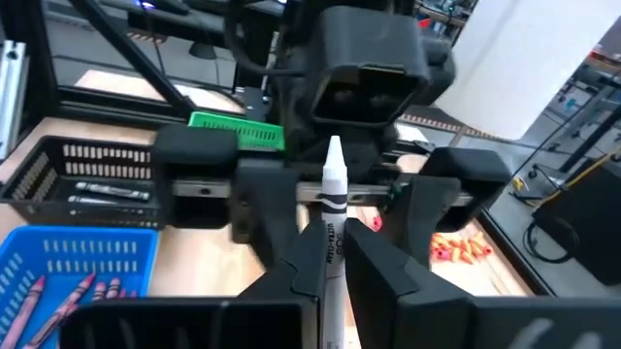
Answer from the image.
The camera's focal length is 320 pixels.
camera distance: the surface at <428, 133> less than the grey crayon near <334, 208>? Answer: no
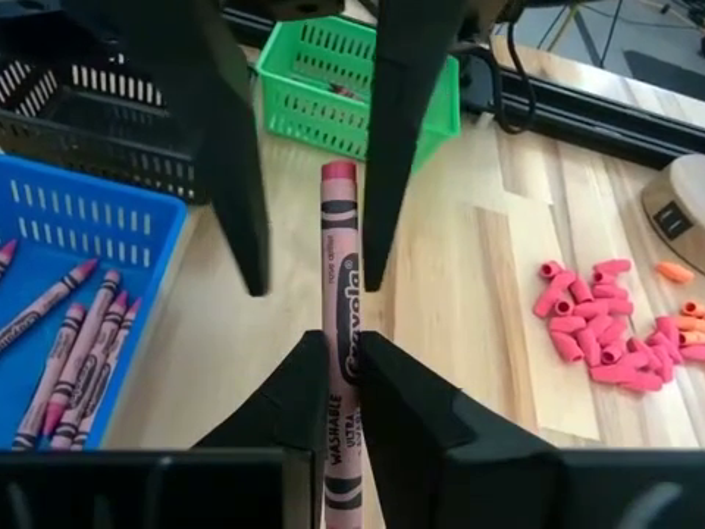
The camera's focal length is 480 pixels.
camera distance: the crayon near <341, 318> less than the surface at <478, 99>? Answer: yes
